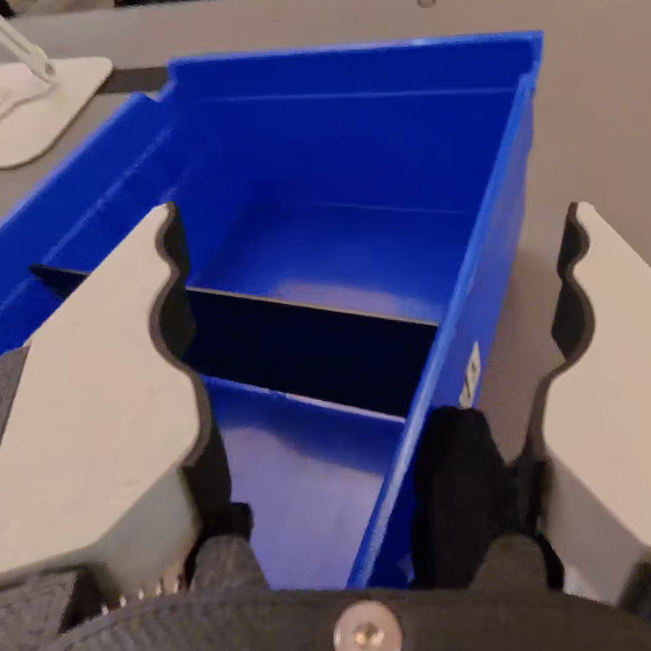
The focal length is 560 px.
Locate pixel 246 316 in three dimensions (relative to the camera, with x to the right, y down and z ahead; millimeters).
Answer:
(-29, -7, 229)

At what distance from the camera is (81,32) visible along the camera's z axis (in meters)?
0.609

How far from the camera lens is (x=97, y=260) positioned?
291mm

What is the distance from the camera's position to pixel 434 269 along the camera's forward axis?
0.986 ft

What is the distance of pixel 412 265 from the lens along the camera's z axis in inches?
12.09

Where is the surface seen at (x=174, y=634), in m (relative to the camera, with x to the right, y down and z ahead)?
(-0.013, 0.027, 0.056)

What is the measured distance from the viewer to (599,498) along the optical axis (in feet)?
0.214

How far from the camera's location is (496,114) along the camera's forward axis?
255 mm

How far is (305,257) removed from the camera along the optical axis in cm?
33.3

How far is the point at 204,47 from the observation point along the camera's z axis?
53.3cm

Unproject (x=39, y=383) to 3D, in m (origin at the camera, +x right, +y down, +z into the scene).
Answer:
(-0.041, 0.007, 0.087)

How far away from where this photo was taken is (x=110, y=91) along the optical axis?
1.686 ft
